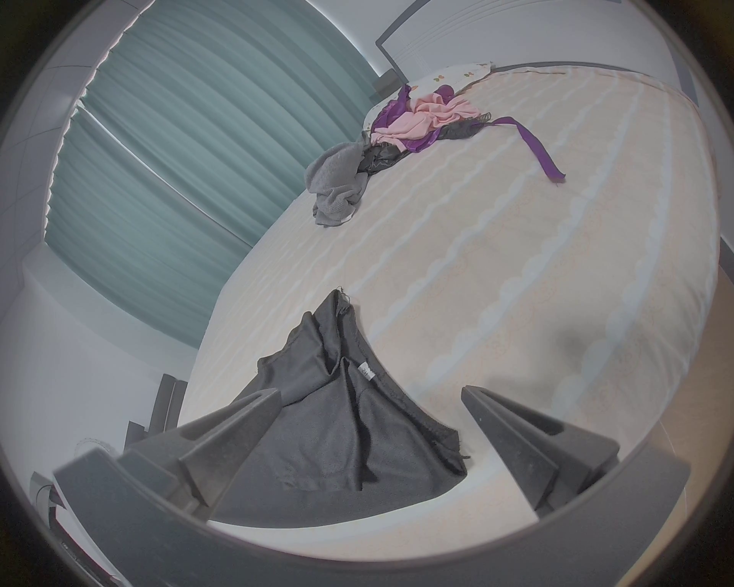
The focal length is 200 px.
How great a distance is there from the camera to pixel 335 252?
13.76 inches

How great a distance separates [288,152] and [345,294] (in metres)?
1.518

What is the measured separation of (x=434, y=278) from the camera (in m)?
0.189

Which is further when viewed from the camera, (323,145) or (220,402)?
(323,145)

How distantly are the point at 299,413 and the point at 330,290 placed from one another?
0.172 m

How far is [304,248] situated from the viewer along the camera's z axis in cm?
47.5

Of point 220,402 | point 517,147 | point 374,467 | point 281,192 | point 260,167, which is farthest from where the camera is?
point 281,192

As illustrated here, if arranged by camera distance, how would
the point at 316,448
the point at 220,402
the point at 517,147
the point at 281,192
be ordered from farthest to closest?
the point at 281,192 → the point at 220,402 → the point at 517,147 → the point at 316,448

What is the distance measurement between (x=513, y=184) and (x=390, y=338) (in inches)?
8.78

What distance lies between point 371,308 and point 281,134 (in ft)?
5.218

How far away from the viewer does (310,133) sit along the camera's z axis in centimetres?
117.9

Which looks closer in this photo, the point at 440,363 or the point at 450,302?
the point at 440,363

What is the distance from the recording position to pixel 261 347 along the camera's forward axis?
1.147ft

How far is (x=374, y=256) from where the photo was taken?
10.64 inches

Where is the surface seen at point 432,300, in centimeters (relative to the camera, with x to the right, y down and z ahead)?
(6.1, 0.6, 17.8)

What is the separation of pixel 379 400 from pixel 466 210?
219mm

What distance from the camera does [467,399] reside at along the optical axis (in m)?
0.083

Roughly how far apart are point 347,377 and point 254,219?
66.58 inches

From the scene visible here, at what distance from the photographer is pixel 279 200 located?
1412 mm

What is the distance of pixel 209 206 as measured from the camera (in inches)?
48.53

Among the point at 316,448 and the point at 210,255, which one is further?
the point at 210,255

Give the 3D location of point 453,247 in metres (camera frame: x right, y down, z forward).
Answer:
(0.089, -0.048, 0.192)

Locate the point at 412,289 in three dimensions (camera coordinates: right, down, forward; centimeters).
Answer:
(4.7, -0.5, 20.0)
